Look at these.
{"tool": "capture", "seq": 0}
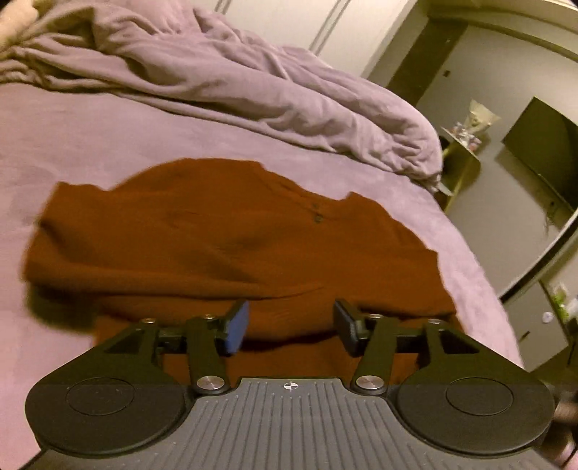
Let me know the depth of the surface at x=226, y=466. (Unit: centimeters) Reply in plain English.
The surface at x=226, y=466 appears at a camera distance of 3.6 centimetres.
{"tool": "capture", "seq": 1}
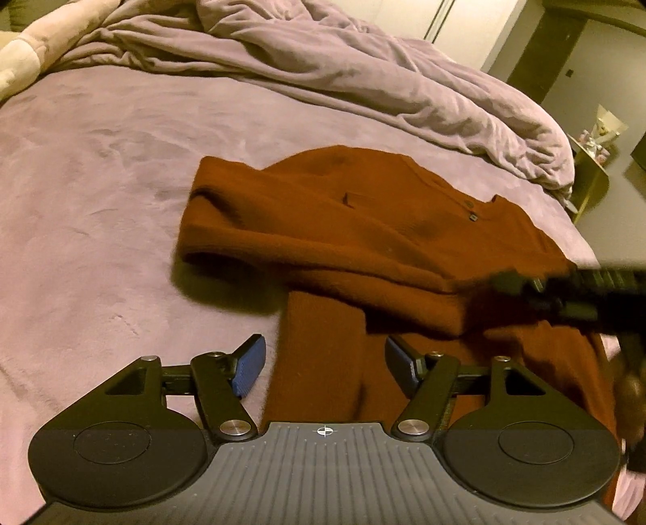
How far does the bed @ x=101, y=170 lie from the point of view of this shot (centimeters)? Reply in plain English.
The image puts the bed @ x=101, y=170 at a depth of 23.3 centimetres.
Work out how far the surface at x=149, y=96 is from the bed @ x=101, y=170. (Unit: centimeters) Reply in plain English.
The actual distance between the surface at x=149, y=96 and the bed @ x=101, y=170 is close to 21.7 centimetres.
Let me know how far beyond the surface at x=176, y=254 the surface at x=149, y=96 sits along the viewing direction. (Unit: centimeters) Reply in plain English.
Taking the surface at x=176, y=254 as the reference, the surface at x=149, y=96 is farther away by 15.5 centimetres.
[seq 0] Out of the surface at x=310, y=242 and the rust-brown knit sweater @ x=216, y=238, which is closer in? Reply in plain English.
Comparing the surface at x=310, y=242 and the rust-brown knit sweater @ x=216, y=238, the smaller distance from the camera belongs to the rust-brown knit sweater @ x=216, y=238.
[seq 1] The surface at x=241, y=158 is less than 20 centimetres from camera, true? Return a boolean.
False
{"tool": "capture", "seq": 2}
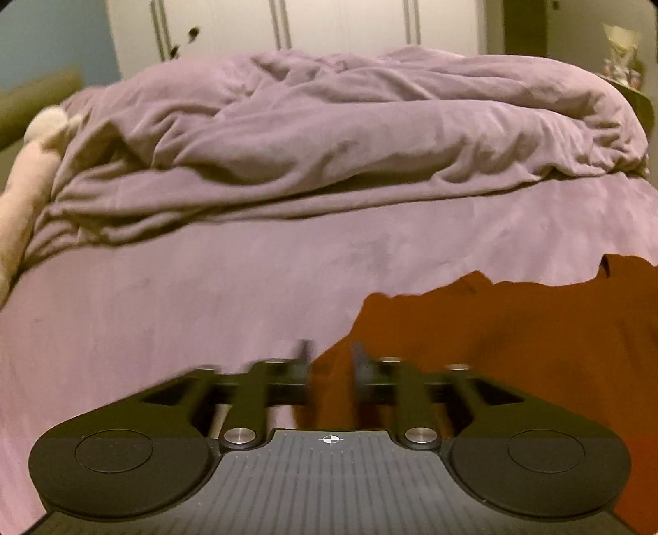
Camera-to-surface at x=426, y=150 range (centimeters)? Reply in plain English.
The surface at x=426, y=150 is at a depth of 36.3 centimetres.
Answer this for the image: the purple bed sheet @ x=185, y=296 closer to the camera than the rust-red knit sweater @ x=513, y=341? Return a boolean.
False
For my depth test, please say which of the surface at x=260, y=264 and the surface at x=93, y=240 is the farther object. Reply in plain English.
When the surface at x=260, y=264 and the surface at x=93, y=240 are compared by camera distance, the farther is the surface at x=93, y=240.
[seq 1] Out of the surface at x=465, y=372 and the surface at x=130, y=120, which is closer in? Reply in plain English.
Between the surface at x=465, y=372 and the surface at x=130, y=120, the one that comes first in depth is the surface at x=465, y=372.
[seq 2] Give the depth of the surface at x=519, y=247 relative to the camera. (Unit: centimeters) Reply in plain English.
The estimated depth of the surface at x=519, y=247 from the camera is 28.5 centimetres.
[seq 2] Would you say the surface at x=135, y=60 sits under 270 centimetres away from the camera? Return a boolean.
True
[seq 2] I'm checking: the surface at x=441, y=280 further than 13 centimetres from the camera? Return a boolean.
True
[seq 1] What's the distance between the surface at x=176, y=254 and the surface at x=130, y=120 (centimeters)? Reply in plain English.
As the crow flies, the surface at x=176, y=254 to the surface at x=130, y=120 is 25.0 centimetres.
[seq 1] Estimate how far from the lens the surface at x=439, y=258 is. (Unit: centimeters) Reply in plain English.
The surface at x=439, y=258 has a depth from the camera of 26.4 centimetres.
